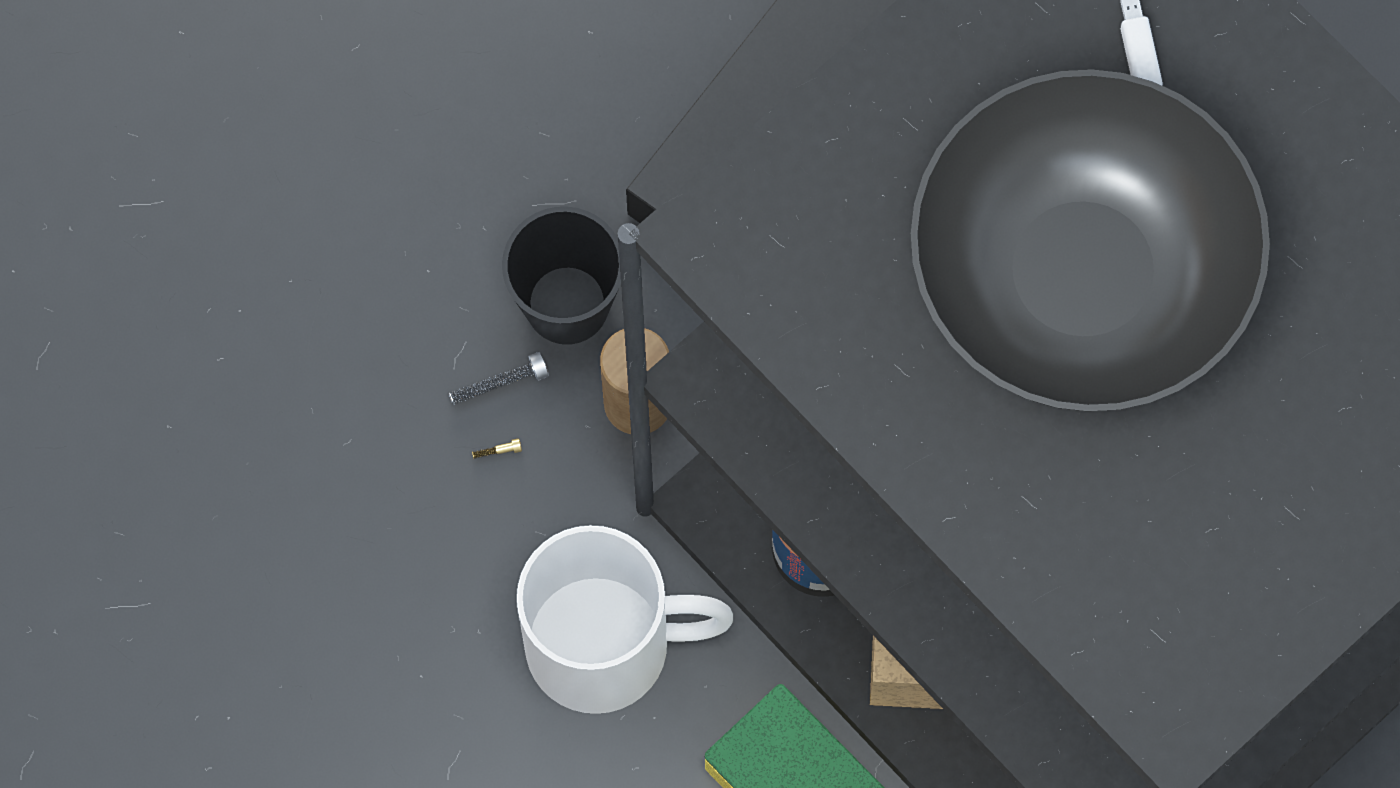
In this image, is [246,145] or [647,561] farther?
[246,145]

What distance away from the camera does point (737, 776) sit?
2.69m

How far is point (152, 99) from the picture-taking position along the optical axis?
2.83 metres

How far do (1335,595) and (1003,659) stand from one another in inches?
11.02

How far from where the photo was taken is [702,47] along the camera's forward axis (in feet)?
9.32

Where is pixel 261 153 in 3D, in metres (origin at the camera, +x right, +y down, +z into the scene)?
(-0.251, -0.137, 2.825)

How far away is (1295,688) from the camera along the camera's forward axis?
222.4 cm

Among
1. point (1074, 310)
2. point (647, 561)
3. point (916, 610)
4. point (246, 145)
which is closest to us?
point (1074, 310)

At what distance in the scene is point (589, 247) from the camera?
109.00 inches

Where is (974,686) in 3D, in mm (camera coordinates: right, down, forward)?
(137, 146, 2474)

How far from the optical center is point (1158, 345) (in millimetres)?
2259

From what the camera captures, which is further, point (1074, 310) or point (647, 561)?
point (647, 561)

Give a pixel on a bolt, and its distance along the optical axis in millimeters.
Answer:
(499,449), 2770 millimeters

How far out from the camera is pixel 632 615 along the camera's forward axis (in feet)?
9.01

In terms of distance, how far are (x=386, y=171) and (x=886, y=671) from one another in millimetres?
424

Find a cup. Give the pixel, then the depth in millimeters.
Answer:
(563, 272), 2800 millimeters

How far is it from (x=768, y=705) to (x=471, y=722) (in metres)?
0.17

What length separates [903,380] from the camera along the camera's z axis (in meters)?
2.27

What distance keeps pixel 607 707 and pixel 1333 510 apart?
23.44 inches
